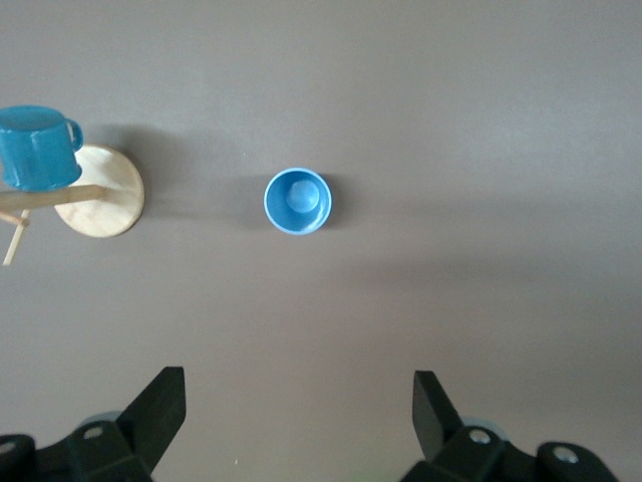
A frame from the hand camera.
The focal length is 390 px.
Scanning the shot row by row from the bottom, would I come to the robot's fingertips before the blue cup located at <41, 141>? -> Yes.
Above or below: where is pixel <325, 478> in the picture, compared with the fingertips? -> In the picture, pixel <325, 478> is below the fingertips.
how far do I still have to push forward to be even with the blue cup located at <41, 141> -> Approx. 9.7 inches.
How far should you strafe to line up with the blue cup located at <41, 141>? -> 11.1 inches left to line up with the blue cup located at <41, 141>.
